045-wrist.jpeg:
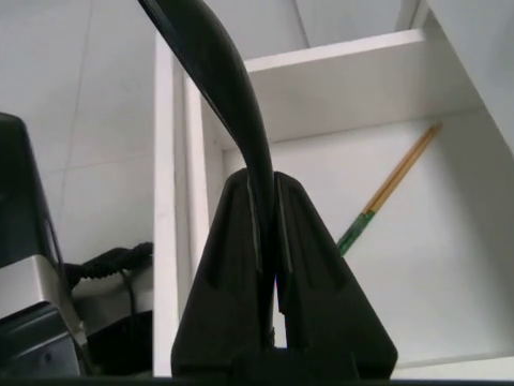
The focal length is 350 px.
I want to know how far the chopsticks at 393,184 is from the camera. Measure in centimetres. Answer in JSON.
{"answer_cm": 44.2}

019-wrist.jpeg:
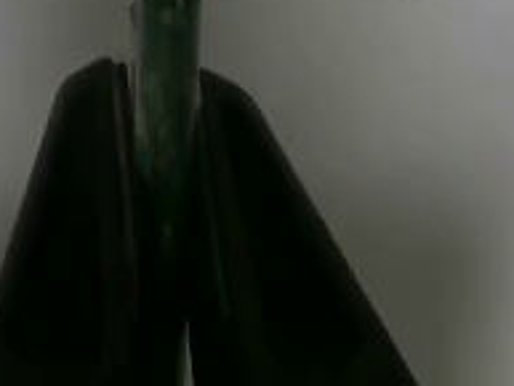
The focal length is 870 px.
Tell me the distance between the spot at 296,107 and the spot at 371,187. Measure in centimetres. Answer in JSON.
{"answer_cm": 1.9}

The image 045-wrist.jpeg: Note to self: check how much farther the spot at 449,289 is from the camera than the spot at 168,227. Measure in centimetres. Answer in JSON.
{"answer_cm": 12.4}

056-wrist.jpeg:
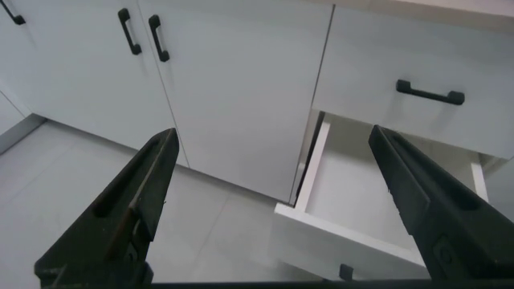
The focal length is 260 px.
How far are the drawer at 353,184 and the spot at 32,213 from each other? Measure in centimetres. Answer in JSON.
{"answer_cm": 109.8}

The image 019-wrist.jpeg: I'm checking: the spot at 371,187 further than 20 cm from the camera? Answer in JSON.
{"answer": false}

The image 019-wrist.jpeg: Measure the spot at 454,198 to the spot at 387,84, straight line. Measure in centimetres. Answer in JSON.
{"answer_cm": 2.4}

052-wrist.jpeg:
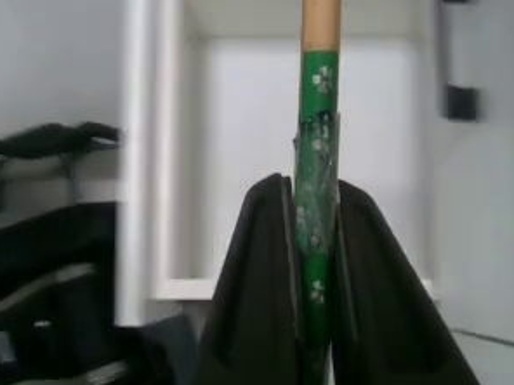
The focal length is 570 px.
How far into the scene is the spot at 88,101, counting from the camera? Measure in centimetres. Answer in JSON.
{"answer_cm": 111.2}

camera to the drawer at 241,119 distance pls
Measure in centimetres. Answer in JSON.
{"answer_cm": 67.3}

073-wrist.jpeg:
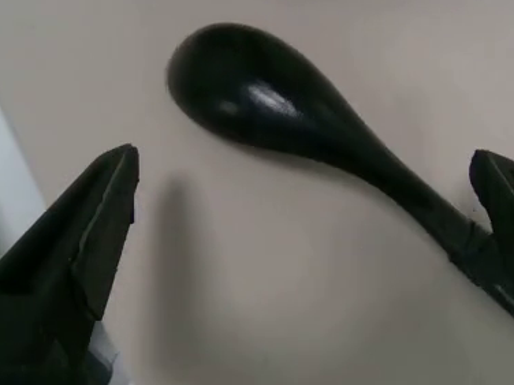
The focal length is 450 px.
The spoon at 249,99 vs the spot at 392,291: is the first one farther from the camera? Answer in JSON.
{"answer": false}

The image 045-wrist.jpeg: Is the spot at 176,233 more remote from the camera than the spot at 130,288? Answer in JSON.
{"answer": false}

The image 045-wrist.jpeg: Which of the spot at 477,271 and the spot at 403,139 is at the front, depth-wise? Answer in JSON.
{"answer": "spot at 477,271"}

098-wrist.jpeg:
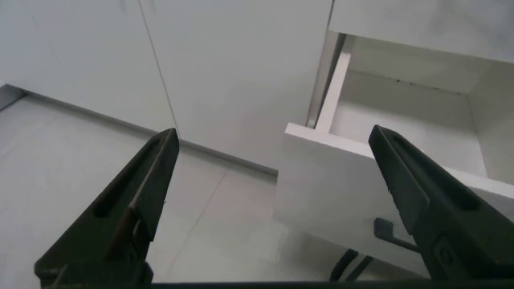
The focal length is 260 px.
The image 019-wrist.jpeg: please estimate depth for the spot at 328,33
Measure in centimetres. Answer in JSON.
{"answer_cm": 14.5}

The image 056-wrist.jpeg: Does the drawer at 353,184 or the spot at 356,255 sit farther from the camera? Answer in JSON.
{"answer": "drawer at 353,184"}

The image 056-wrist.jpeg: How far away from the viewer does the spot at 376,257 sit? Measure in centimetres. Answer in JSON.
{"answer_cm": 39.6}

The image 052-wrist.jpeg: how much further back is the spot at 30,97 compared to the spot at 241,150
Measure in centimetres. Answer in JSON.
{"answer_cm": 45.6}

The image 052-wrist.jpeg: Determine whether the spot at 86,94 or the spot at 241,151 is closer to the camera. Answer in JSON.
{"answer": "spot at 241,151"}

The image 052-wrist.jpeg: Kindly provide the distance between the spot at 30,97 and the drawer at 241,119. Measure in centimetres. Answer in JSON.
{"answer_cm": 62.8}

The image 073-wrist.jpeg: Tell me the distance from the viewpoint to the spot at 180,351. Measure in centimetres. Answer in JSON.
{"answer_cm": 16.9}

